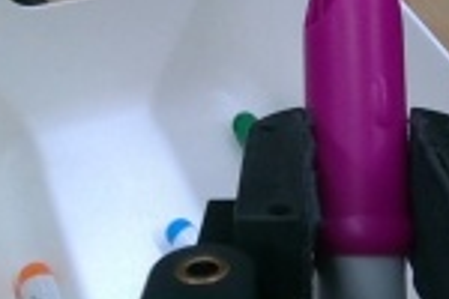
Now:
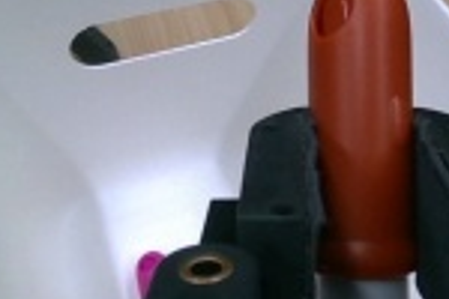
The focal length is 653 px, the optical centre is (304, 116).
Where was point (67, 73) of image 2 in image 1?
[2, 13]
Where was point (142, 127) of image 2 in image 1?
[77, 71]
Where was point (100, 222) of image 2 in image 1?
[38, 163]
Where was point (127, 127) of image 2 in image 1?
[63, 70]
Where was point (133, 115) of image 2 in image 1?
[68, 58]
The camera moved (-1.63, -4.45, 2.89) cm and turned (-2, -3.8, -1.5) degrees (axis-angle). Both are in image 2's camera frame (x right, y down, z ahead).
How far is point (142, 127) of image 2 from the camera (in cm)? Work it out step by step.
Same point in image 1: (77, 71)
Lens distortion: small
Without the rotation = (77, 71) rotated by (2, 3.8, 1.5) degrees = (125, 44)
Parallax in y = 44 - 127 = -83 px
Pixels from centre = 44 - 116 = -72 px
Depth = (focal length * move down - pixels from centre * move ahead) / parallax = (653 * (-4.45) - (-72) * 2.89) / (-83) = (-2905.85 - (-208.08)) / (-83) = -2697.77 / (-83) = 32.5 cm
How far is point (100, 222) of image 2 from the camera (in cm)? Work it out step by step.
Same point in image 1: (38, 163)
Lens distortion: small
Without the rotation = (38, 163) rotated by (2, 3.8, 1.5) degrees = (87, 133)
Parallax in y = 133 - 222 = -89 px
Pixels from centre = 133 - 116 = 17 px
Depth = (focal length * move down - pixels from centre * move ahead) / parallax = (653 * (-4.45) - 17 * 2.89) / (-89) = (-2905.85 - 49.13) / (-89) = -2954.98 / (-89) = 33.2 cm
